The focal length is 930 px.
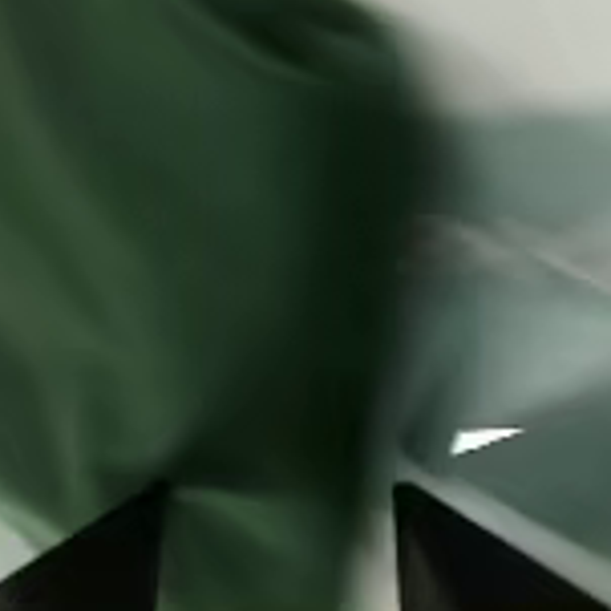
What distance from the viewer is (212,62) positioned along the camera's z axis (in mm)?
165

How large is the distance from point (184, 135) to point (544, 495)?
92 millimetres

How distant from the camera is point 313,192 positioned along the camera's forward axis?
6.47 inches

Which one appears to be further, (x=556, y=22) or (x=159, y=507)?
(x=159, y=507)

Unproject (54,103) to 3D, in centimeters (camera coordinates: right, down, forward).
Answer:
(-5.0, -4.1, 18.6)

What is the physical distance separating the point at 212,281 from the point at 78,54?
0.167ft

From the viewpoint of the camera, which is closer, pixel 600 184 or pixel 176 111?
pixel 600 184

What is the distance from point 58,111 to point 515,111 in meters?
0.10

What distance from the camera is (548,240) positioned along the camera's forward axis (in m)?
0.14

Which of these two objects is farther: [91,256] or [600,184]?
[91,256]

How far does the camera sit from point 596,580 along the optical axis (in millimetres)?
161

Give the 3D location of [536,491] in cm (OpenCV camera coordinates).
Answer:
(4.0, 3.3, 16.3)

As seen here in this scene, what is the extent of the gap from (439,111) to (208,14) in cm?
4.6

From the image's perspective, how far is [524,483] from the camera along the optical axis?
0.17 meters

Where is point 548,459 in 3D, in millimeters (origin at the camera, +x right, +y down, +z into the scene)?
(41, 26, 159)

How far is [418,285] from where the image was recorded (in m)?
0.17

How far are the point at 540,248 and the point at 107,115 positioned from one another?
0.288 feet

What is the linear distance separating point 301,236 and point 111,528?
0.205 feet

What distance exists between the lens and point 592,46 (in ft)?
0.40

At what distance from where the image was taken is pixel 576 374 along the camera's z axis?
0.15 m

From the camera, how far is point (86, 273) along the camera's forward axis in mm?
197
